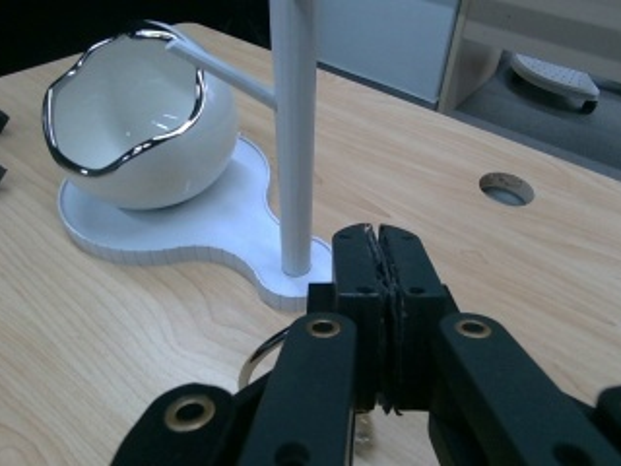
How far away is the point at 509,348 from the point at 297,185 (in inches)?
7.11

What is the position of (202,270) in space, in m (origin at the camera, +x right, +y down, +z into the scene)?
(-0.077, 0.027, 0.308)

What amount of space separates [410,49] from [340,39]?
31.2cm

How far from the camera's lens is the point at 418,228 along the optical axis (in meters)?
0.338

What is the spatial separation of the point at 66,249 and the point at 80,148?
75mm

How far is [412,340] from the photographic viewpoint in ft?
0.253

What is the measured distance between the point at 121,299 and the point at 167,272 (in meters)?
0.034

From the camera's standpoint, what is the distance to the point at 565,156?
145.0 centimetres

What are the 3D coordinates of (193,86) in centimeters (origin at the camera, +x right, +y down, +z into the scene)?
(-9.4, -11.8, 34.5)

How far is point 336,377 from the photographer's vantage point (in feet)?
0.192

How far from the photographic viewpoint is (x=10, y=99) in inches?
18.88

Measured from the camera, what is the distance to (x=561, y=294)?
0.950ft

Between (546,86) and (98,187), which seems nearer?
(98,187)

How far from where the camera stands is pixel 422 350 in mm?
77

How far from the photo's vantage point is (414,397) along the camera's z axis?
0.079 meters

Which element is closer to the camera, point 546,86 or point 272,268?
point 272,268

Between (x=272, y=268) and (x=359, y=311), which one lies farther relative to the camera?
(x=272, y=268)
